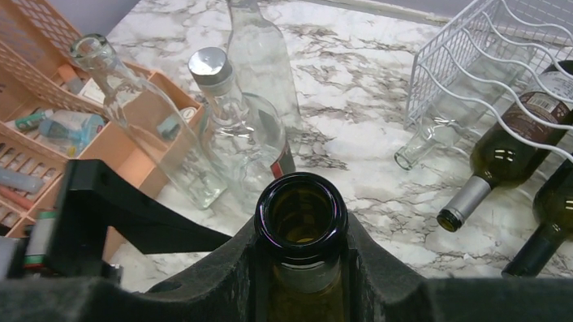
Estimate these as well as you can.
object width the silver cap at 210,67	0.032 meters.
the short bottle at 243,136 vs the wine bottle at 506,160 nearer	The short bottle.
